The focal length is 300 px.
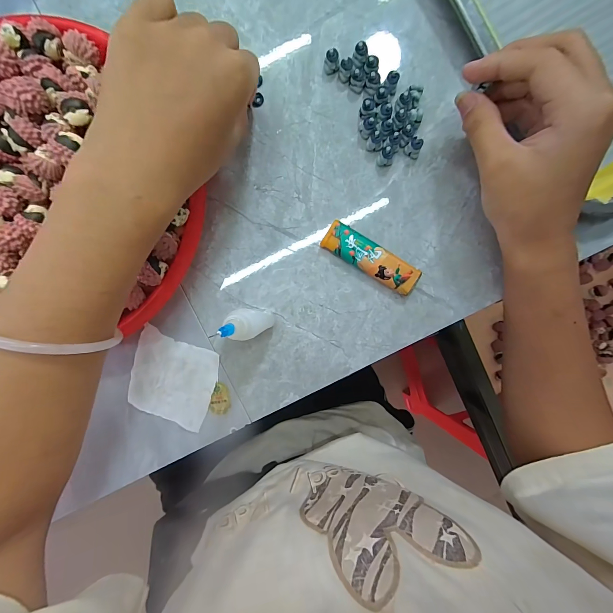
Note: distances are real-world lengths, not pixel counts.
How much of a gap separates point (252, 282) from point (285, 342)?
0.06 metres

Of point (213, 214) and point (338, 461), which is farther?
point (338, 461)

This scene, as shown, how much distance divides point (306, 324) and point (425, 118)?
185 millimetres

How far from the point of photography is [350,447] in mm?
320

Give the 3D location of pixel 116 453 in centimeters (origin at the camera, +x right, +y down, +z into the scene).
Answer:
(-15.7, 12.1, 24.7)

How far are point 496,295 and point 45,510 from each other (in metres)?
0.33

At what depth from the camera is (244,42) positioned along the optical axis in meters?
0.23

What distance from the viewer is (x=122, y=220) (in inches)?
5.75

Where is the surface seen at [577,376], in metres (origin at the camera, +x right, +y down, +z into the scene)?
(0.199, 0.051, 0.219)

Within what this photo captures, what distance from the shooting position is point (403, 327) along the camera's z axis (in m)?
0.24

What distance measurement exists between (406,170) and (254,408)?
22.4 centimetres

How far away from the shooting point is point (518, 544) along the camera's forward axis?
0.599ft

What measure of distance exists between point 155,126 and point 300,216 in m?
0.12

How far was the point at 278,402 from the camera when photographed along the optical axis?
0.24 metres

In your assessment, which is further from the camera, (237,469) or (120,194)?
(237,469)

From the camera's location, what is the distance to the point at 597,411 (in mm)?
231

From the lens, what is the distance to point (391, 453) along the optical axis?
292mm

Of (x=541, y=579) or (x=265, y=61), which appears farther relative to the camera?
(x=265, y=61)

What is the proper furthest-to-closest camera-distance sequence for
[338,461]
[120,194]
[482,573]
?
[338,461] > [482,573] > [120,194]

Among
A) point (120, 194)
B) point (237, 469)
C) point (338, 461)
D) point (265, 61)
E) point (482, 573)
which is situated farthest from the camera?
point (237, 469)

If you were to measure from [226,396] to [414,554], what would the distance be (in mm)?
162

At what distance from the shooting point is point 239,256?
238 millimetres

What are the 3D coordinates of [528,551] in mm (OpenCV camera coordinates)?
(132, 145, 177)
